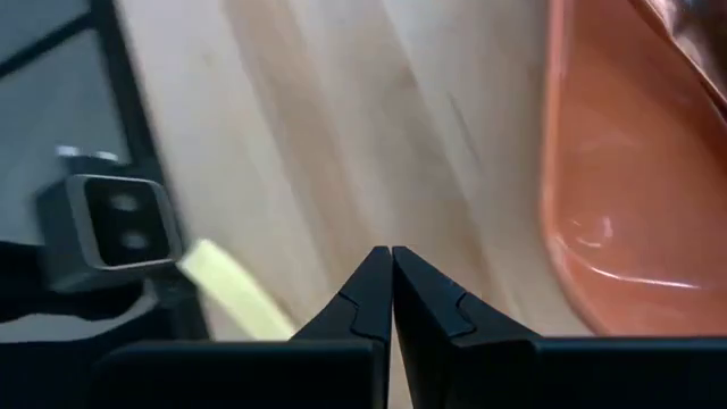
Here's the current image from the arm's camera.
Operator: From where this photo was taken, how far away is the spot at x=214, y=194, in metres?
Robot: 0.195 m
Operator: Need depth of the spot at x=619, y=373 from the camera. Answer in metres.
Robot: 0.035 m
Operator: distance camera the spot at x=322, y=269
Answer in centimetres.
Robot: 17.8 cm
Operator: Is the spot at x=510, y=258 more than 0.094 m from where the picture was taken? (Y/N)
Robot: Y
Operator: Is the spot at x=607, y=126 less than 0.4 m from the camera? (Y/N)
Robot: Y
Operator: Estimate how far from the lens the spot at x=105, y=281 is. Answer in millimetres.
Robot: 156 mm
